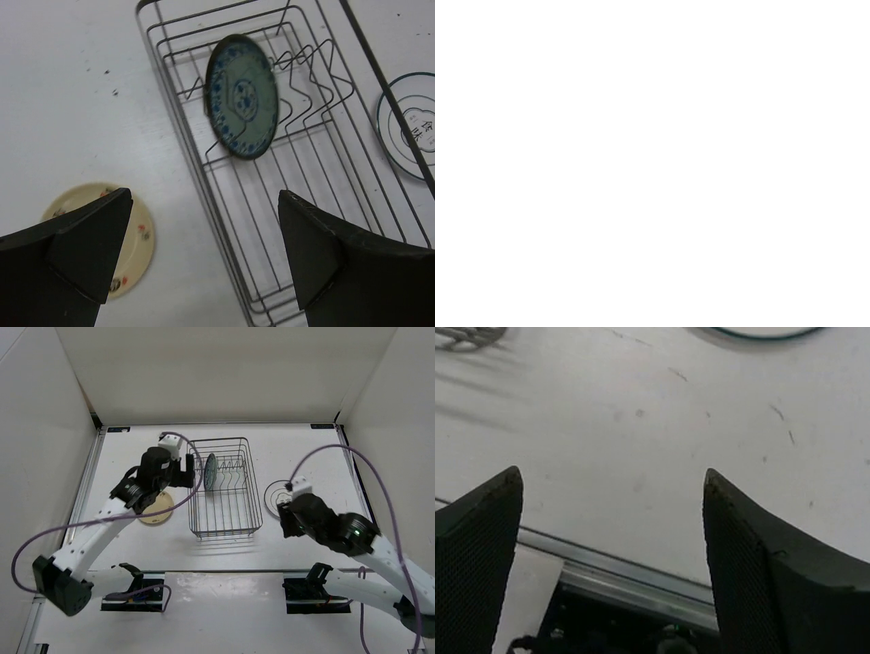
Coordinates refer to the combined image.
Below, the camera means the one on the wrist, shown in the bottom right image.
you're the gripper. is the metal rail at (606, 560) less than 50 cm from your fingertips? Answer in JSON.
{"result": true}
